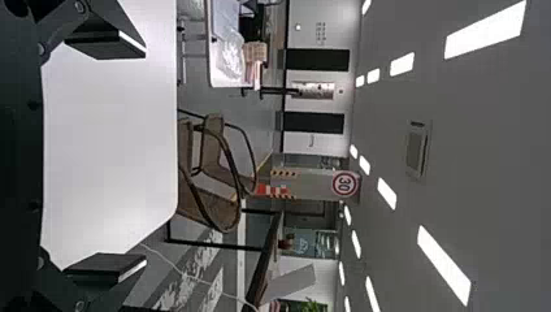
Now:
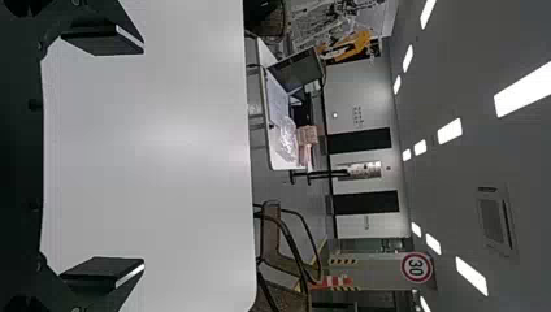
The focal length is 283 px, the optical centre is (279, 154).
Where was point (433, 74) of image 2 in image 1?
[402, 0]
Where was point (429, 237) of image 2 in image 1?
[363, 159]
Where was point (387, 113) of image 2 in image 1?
[351, 35]
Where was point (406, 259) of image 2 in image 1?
[337, 177]
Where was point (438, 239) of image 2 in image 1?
[369, 162]
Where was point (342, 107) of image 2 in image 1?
[306, 19]
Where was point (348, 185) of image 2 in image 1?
[301, 103]
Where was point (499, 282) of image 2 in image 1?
[406, 200]
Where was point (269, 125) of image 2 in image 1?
[212, 38]
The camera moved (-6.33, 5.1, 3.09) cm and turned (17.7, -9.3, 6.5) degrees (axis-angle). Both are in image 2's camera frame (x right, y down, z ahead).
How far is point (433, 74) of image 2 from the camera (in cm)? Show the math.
In image 1: (402, 0)
Lens distortion: small
Corrected for the turn = (402, 0) rotated by (-17.7, 9.3, -6.5) degrees = (429, 78)
Shift in x = 429 - 433 = -4 px, too small to triangulate
Estimated depth ≈ 554.6 cm
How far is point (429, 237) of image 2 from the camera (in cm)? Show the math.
In image 1: (363, 159)
Lens distortion: small
Corrected for the turn = (363, 159) rotated by (-17.7, 9.3, -6.5) degrees = (428, 239)
Shift in y = 239 - 237 = 2 px, too small to triangulate
Estimated depth ≈ 719.4 cm
